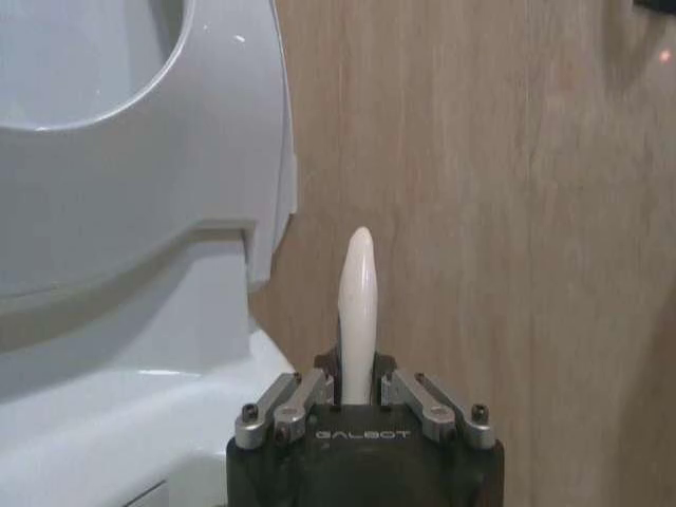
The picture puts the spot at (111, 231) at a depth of 0.21 m.
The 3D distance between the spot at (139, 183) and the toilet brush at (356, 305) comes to 0.15 m.
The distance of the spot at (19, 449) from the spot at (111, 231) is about 0.09 m.
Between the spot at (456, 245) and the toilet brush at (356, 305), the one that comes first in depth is the toilet brush at (356, 305).
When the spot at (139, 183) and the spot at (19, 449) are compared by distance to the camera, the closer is the spot at (19, 449).
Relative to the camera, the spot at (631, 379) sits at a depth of 0.34 m.
